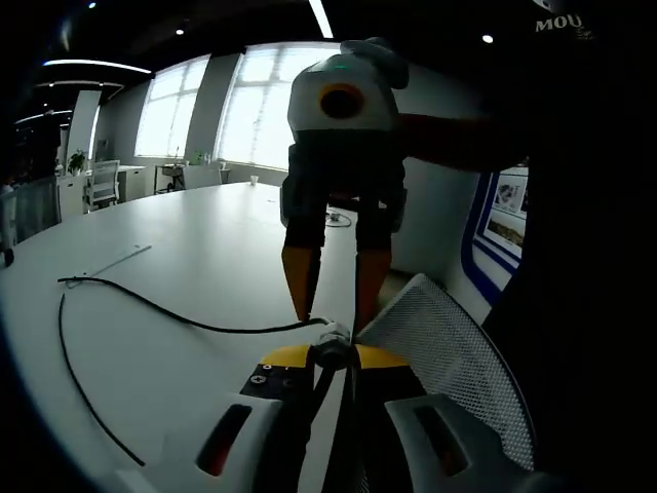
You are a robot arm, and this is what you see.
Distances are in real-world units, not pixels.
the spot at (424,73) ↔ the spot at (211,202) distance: 2.61 m.
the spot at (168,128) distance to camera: 2.51 m.
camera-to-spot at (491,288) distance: 1.41 m.
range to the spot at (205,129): 2.40 m.
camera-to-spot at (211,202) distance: 1.01 m.
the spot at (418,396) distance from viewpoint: 0.06 m.
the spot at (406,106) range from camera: 1.93 m.
